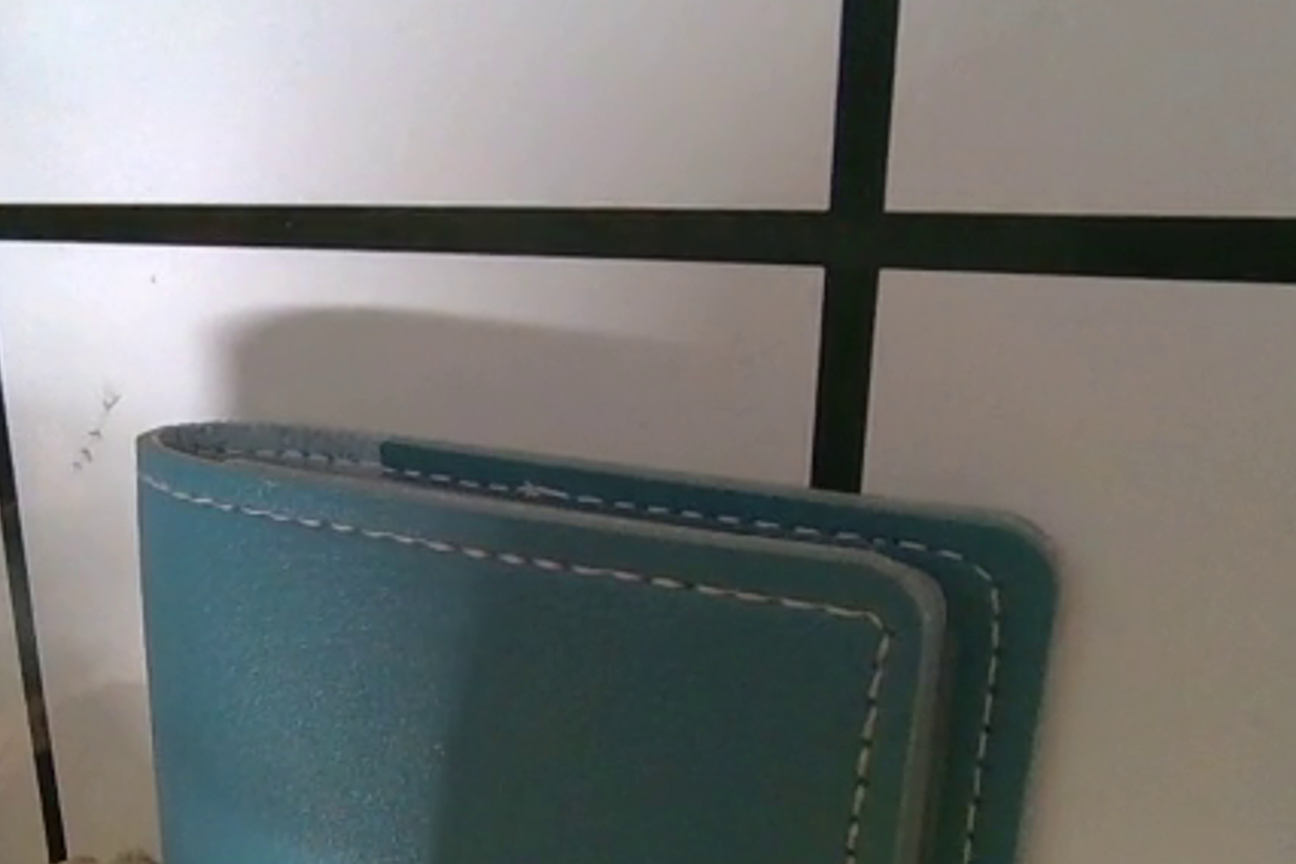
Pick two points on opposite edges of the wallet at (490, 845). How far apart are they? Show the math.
True span ~ 7.8 cm
Opposite edges: (165, 845), (1014, 845)
Span in the image = 1014 - 165 = 849 px
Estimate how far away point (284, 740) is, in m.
0.105
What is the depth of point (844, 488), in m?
0.091
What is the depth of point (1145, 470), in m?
0.080
